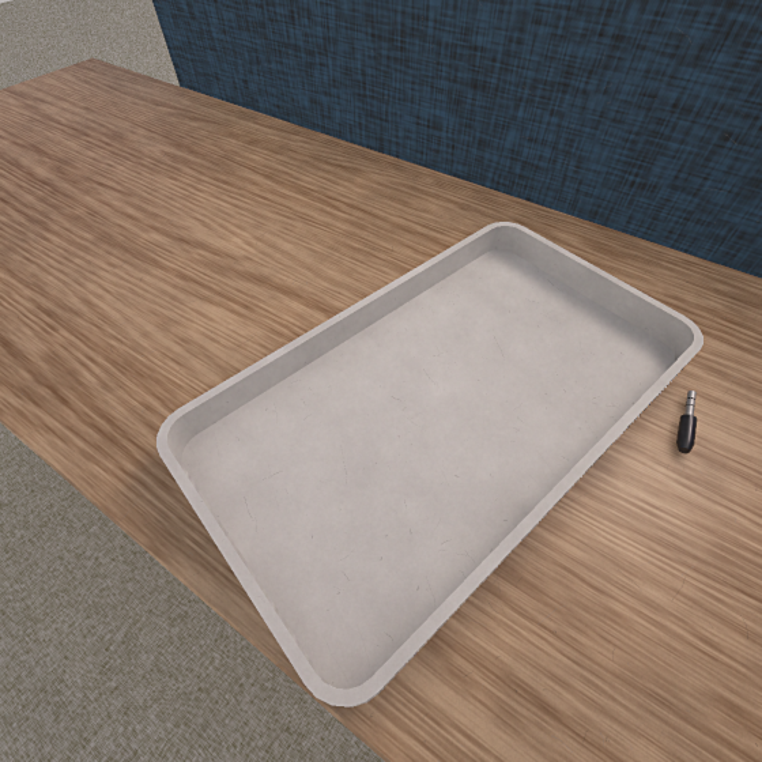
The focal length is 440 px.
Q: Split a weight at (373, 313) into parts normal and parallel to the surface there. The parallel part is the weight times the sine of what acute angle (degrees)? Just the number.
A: 89
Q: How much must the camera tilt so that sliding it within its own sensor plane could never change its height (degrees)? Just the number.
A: 37
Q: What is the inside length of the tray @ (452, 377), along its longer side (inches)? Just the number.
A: 15.5
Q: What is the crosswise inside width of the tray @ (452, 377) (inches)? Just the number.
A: 8.5
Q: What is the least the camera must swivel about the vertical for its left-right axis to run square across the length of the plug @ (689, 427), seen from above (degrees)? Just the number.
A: 28
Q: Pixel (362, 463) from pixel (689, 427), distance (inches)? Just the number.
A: 10.3
